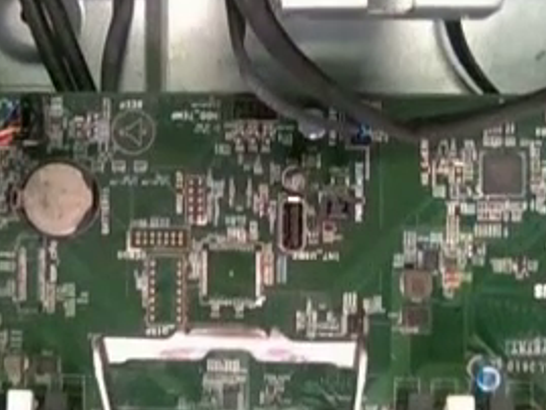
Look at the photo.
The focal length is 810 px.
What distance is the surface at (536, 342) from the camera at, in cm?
It's 23.1 cm away.

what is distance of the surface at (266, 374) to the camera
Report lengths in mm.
229 mm.

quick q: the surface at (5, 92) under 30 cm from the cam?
Yes.

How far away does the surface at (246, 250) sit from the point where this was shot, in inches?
Looks like 9.0 in.

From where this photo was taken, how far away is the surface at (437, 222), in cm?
22.8 cm or so.

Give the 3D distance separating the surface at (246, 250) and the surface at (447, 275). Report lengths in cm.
They're about 5.5 cm apart.

